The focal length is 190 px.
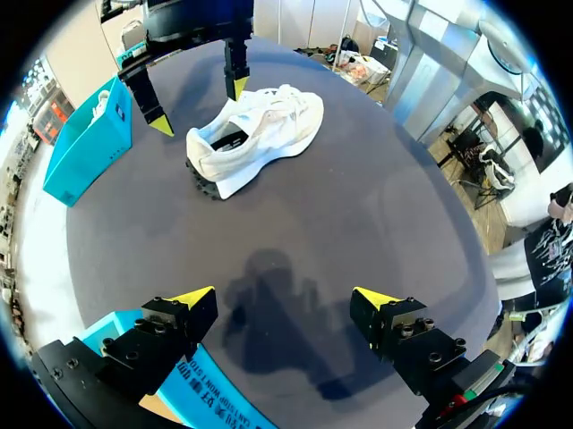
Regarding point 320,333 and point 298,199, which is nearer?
point 320,333

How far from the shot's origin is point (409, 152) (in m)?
0.369

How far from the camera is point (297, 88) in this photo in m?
0.422

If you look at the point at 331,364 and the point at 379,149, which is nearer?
the point at 331,364

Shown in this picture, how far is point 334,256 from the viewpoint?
0.929 ft

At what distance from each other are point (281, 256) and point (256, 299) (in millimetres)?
75

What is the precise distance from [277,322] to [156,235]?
9.91 inches

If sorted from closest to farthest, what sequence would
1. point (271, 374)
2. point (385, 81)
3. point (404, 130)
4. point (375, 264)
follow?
point (271, 374), point (375, 264), point (404, 130), point (385, 81)

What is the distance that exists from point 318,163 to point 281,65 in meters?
0.426

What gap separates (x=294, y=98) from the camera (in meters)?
0.277

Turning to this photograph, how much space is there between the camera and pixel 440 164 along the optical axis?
0.946m

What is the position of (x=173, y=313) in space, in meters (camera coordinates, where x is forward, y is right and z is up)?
(0.063, -0.047, -0.040)

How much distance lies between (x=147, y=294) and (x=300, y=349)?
269 millimetres

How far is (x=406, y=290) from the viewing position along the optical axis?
268mm

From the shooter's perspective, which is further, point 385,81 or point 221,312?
point 385,81

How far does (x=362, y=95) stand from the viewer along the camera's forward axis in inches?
17.00

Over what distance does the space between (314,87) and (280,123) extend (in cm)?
28.5

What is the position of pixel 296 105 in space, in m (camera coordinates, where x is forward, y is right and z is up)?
(0.277, 0.020, 0.193)

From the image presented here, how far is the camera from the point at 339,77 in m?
0.462

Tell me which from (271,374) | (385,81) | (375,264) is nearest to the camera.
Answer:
(271,374)

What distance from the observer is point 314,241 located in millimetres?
290

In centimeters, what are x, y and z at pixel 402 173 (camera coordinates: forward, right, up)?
(34.4, 25.4, 9.8)

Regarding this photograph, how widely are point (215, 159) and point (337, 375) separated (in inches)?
15.10
